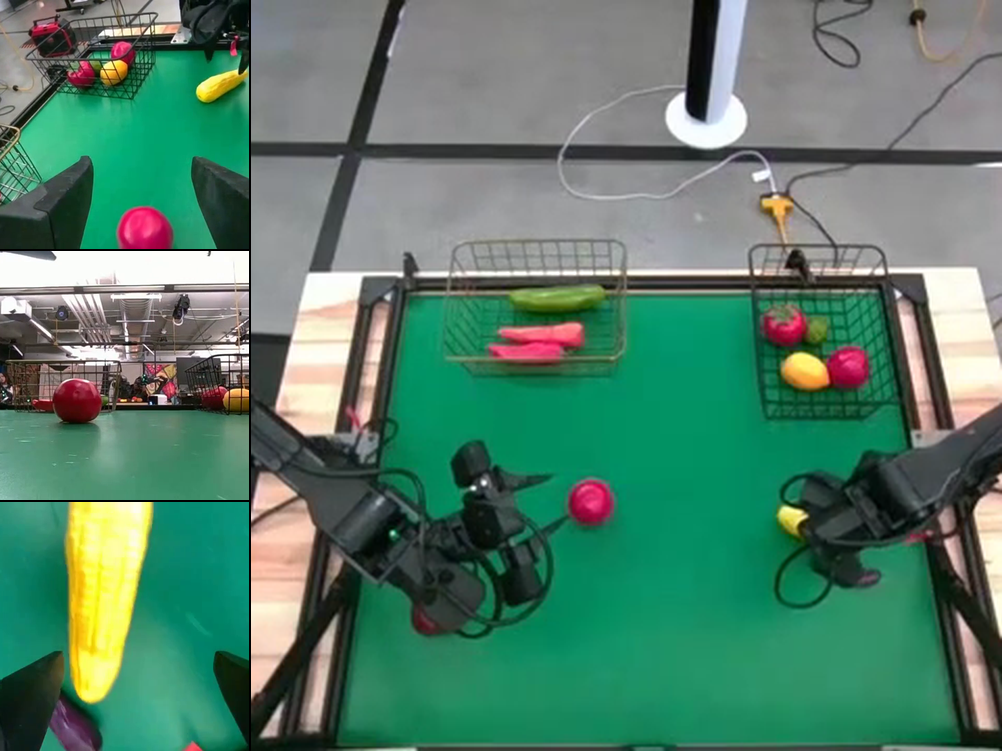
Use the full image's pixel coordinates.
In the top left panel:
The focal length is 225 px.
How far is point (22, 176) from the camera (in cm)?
42.5
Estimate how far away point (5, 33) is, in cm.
374.0
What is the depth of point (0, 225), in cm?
3.9
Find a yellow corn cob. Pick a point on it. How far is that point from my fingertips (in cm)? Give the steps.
Where the fingertips would meet: pixel (143, 165), depth: about 11.0 cm
Yellow corn cob: pixel (220, 84), depth: about 43.3 cm
Ahead = object depth - fingertip depth = 43.3 - 11.0 = 32.3 cm
Right of the fingertips: about 17.9 cm
Down from the fingertips: about -10.0 cm
Distance = sqrt(ahead^2 + right^2 + down^2) = sqrt(32.3^2 + 17.9^2 + (-10.0)^2) = 38.3 cm
